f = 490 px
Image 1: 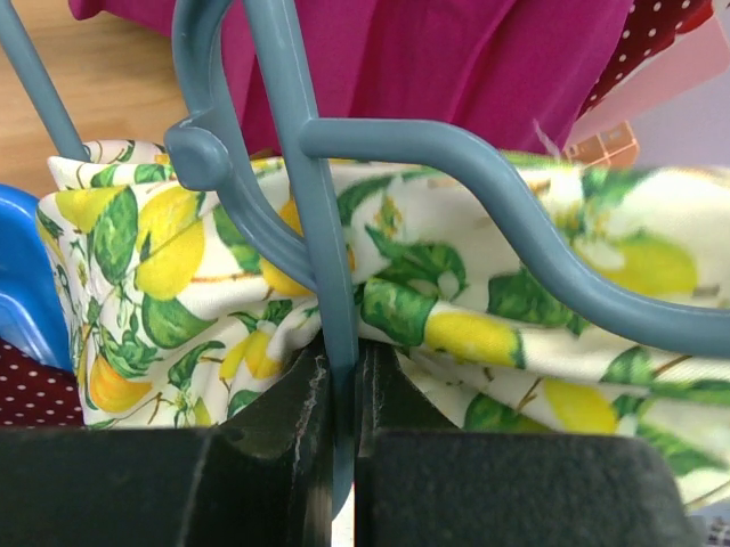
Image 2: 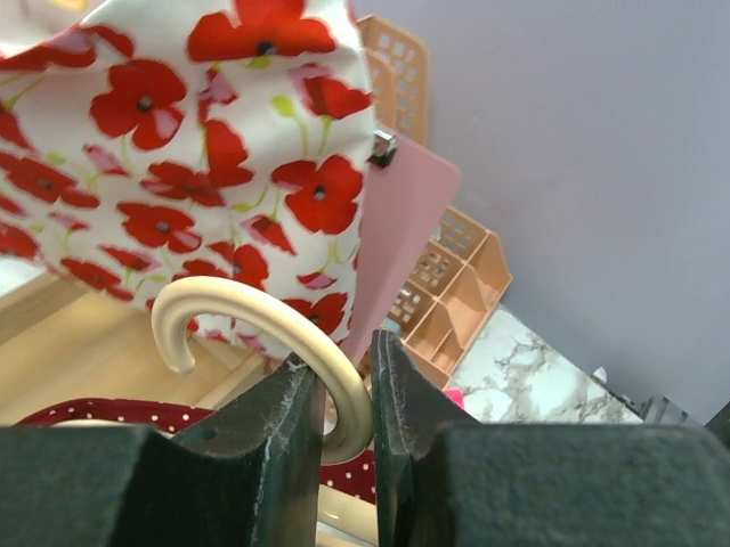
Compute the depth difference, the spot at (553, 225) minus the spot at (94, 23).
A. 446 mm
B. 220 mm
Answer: A. 446 mm
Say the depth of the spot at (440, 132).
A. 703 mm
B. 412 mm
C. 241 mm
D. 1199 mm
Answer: A. 703 mm
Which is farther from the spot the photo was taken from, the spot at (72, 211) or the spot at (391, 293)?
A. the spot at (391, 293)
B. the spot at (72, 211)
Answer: A. the spot at (391, 293)
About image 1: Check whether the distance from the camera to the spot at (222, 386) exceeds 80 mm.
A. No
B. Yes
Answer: B. Yes
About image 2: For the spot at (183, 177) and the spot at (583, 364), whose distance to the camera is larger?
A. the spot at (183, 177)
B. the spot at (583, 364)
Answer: B. the spot at (583, 364)
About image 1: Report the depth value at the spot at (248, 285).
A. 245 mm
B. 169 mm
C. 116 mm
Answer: C. 116 mm
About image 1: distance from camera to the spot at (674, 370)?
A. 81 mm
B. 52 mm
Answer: A. 81 mm
